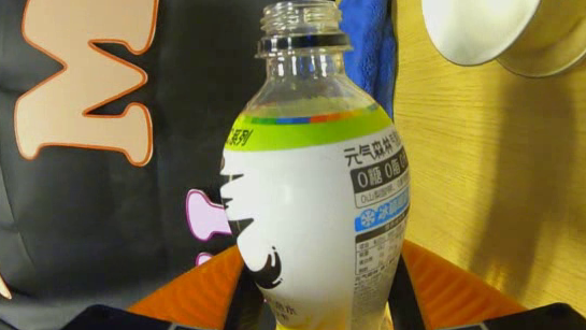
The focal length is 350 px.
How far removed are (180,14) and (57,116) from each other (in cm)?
35.4

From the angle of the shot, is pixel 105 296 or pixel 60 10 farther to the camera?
pixel 105 296

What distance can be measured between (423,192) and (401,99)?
118 millimetres

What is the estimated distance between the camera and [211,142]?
0.69 m

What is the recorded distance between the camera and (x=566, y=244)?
143 millimetres

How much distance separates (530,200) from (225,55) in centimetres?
60.8

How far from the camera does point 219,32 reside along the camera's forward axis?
2.039 feet

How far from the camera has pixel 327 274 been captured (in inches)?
3.77

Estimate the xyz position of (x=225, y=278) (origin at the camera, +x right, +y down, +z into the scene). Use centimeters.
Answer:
(-2.4, 4.6, 11.3)

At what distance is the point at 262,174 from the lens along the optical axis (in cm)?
9.1

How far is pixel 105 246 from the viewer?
28.12 inches

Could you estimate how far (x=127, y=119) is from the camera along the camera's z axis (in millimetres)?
630

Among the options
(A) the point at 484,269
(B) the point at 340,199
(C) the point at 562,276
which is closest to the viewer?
(B) the point at 340,199

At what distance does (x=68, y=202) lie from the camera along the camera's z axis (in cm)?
66.0

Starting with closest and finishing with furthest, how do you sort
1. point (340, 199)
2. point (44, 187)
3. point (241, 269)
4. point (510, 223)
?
point (340, 199) → point (241, 269) → point (510, 223) → point (44, 187)

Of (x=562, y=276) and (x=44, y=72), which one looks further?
(x=44, y=72)

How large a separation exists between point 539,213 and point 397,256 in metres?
0.12

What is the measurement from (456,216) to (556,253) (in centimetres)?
10.8

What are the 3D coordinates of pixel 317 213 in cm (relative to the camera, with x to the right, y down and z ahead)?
(0.6, 1.4, 8.8)

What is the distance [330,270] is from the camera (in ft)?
0.31

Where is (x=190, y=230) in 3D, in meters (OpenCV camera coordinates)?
(-0.230, 0.175, 0.748)

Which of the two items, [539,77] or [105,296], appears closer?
[539,77]

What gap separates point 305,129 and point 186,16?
0.63m
